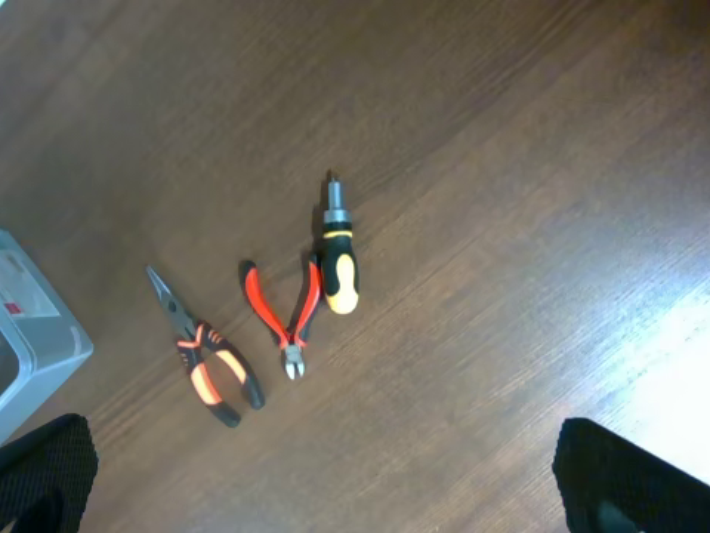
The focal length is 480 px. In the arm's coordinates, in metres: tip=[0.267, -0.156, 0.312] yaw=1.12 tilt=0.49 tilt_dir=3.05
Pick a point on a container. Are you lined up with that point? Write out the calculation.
Container: pixel (43, 339)
Going straight down, the gripper lands at: (395, 318)
Offset right in the image: about -0.283 m
Offset up in the image: about -0.018 m
Image right, in the arm's axes = (cos(yaw), sin(yaw)) = (cos(1.12), sin(1.12)) = (0.436, 0.900)
Image up, in the arm's axes = (-sin(yaw), cos(yaw)) = (-0.900, 0.436)
Move = offset right * image right + offset up * image up = -0.283 * (0.436, 0.900) + (-0.018) * (-0.900, 0.436) = (-0.107, -0.263) m
Target = tip + move = (0.267, -0.156) + (-0.107, -0.263) = (0.160, -0.419) m
Length of the move = sqrt((-0.107)^2 + (-0.263)^2) = 0.284 m
Lined up (within 0.02 m)? 0.284 >= 0.02, so no
